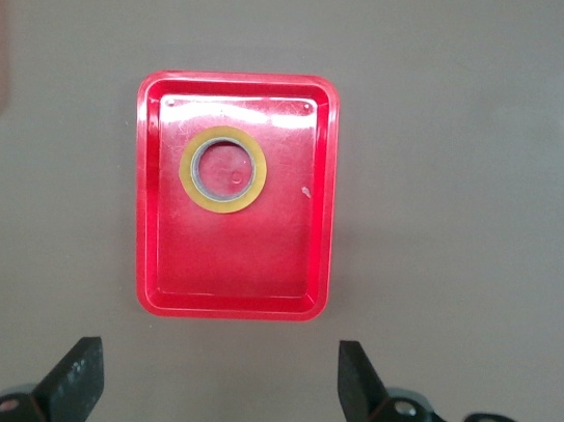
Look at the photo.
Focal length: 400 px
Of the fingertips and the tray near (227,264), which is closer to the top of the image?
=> The tray near (227,264).
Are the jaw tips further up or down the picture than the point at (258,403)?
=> Up.
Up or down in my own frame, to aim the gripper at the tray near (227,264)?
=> Down.
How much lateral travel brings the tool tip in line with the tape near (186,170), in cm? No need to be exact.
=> Left by 7 cm.
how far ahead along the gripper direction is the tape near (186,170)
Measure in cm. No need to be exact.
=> 36 cm.
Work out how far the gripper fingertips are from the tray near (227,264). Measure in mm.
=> 417 mm.
